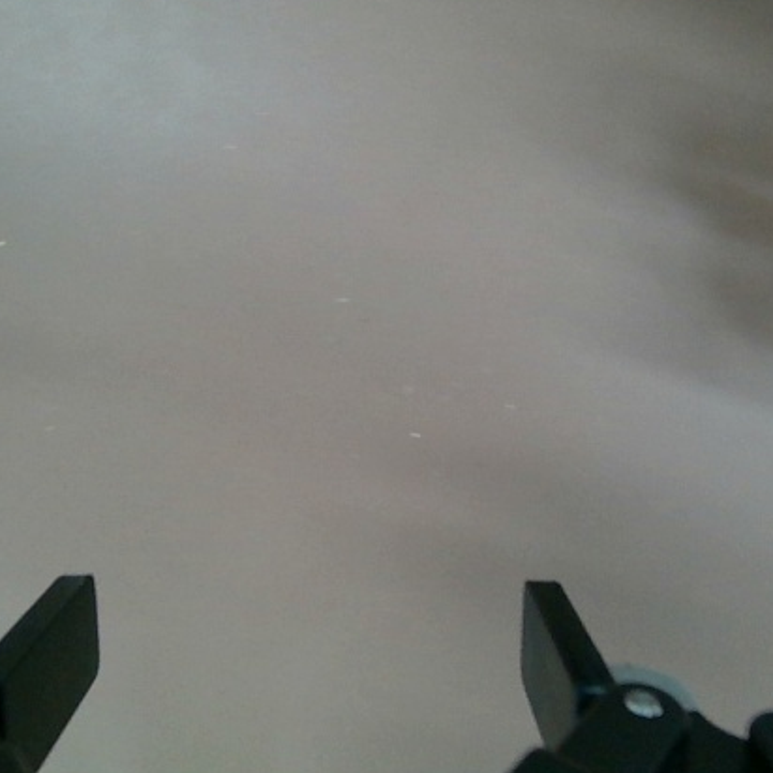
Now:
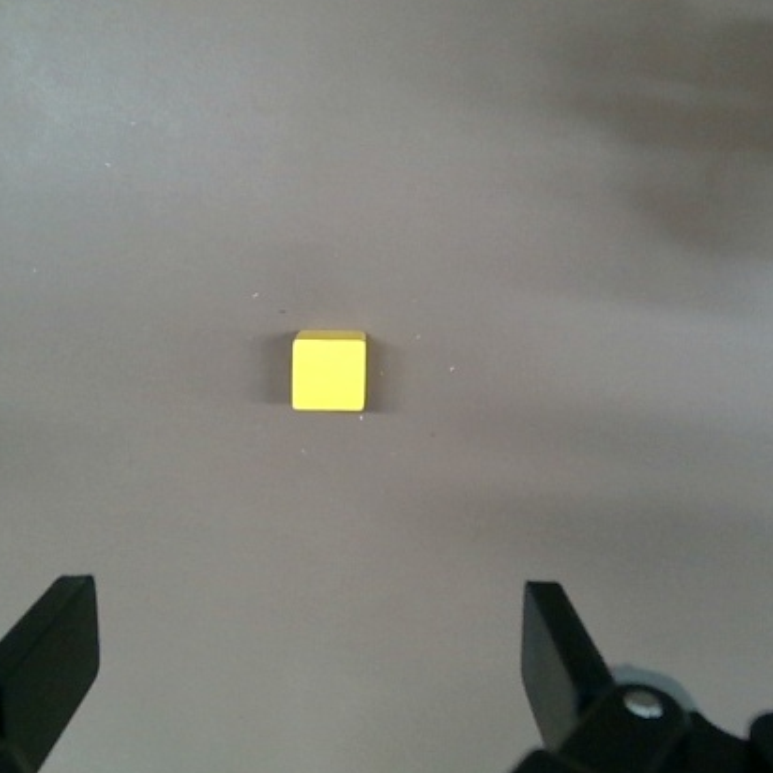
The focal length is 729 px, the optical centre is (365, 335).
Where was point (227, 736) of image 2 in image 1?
[219, 709]
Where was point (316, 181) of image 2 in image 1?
[422, 203]
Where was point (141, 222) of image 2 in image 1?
[249, 207]
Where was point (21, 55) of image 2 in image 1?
[171, 26]
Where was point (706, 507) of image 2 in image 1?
[715, 581]
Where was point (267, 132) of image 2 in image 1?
[387, 148]
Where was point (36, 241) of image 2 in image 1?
[145, 203]
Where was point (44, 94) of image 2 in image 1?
[184, 67]
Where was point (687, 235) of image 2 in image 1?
[752, 326]
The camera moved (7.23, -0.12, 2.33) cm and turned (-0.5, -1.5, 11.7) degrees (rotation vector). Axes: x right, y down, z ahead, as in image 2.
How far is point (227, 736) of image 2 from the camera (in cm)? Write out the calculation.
Match in image 1: (219, 709)
Lens distortion: small
Corrected for the turn = (219, 709) rotated by (0.5, 1.5, -11.7) degrees = (317, 719)
Parallax in x = 317 - 227 = 90 px
Pixels from centre = 317 - 365 = -48 px
Depth = (focal length × move right - pixels from centre × move ahead) / parallax = (729 × 7.23 - (-48) × 2.33) / 90 = (5270.67 - (-111.84)) / 90 = 5382.51 / 90 = 59.8 cm
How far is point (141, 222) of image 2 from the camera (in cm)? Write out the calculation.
Match in image 1: (249, 207)
Lens distortion: small
Corrected for the turn = (249, 207) rotated by (0.5, 1.5, -11.7) degrees = (244, 225)
Parallax in x = 244 - 141 = 103 px
Pixels from centre = 244 - 365 = -121 px
Depth = (focal length × move right - pixels from centre × move ahead) / parallax = (729 × 7.23 - (-121) × 2.33) / 103 = (5270.67 - (-281.93)) / 103 = 5552.6 / 103 = 53.9 cm
